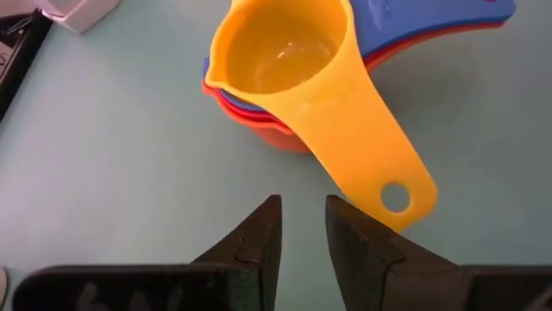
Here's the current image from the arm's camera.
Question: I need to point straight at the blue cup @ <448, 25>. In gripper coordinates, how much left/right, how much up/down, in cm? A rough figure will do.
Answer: Go 6 cm right and 7 cm up.

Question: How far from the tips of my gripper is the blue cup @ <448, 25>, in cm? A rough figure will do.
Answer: I estimate 10 cm.

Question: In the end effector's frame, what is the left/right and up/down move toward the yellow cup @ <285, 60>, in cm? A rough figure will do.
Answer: It's 1 cm left and 5 cm up.

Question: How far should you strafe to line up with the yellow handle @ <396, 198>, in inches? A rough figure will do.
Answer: 2 in right or so.

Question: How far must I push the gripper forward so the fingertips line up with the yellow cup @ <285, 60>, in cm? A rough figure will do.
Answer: 8 cm in the pointing direction.

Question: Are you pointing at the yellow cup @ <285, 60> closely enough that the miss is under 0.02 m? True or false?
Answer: false

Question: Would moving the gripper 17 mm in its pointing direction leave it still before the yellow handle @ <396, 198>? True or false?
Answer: true

